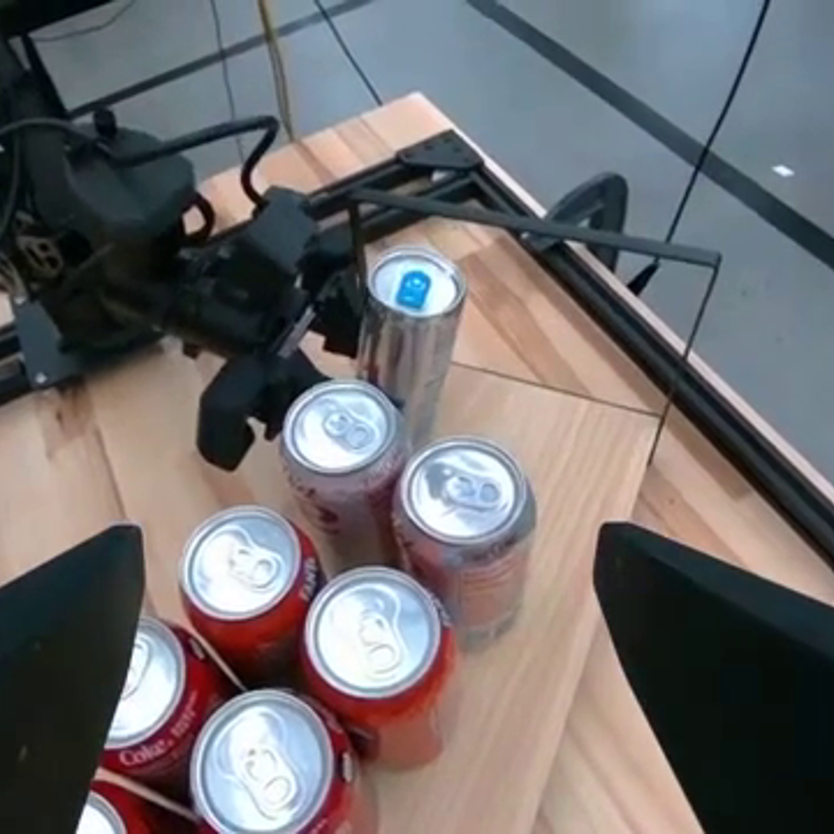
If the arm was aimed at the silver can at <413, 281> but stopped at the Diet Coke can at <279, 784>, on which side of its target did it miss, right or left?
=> left
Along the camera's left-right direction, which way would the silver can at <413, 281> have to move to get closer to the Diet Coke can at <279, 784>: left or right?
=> left
